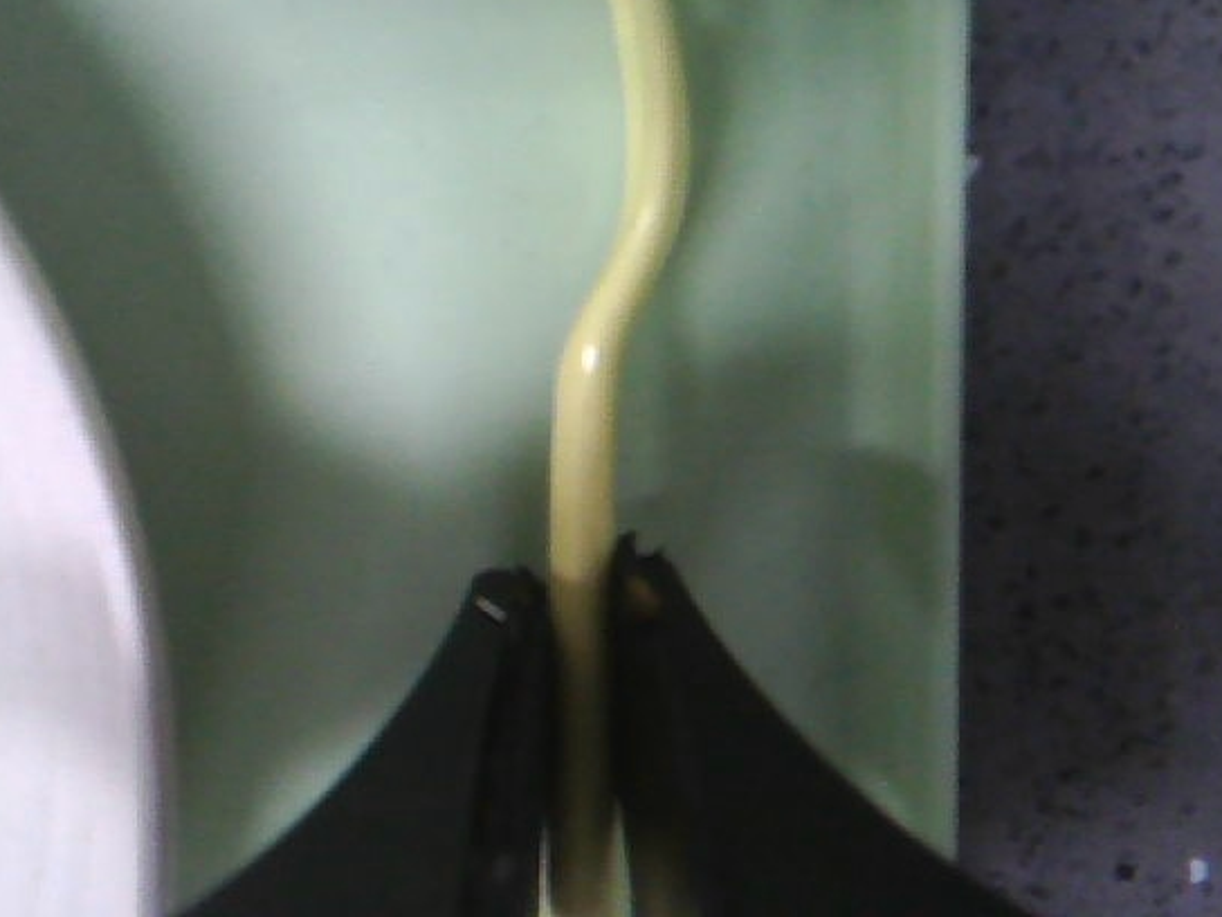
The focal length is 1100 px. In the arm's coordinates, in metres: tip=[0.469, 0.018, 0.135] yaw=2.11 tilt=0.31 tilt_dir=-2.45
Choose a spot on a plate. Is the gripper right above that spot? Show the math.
Plate: pixel (3, 736)
Spot straight below the gripper: (584, 655)
Offset right in the picture: about -0.063 m
Offset up in the picture: about -0.009 m
Picture right, in the arm's axes = (cos(yaw), sin(yaw)) = (cos(2.11), sin(2.11)) = (-0.513, 0.858)
Picture up, in the arm's axes = (-sin(yaw), cos(yaw)) = (-0.858, -0.513)
Move = offset right * picture right + offset up * picture up = -0.063 * (-0.513, 0.858) + (-0.009) * (-0.858, -0.513) = (0.040, -0.049) m
Target = tip + move = (0.469, 0.018) + (0.040, -0.049) = (0.509, -0.031) m
Distance to move = sqrt(0.040^2 + (-0.049)^2) = 0.063 m
Lined up (within 0.02 m)? 0.063 >= 0.02, so no
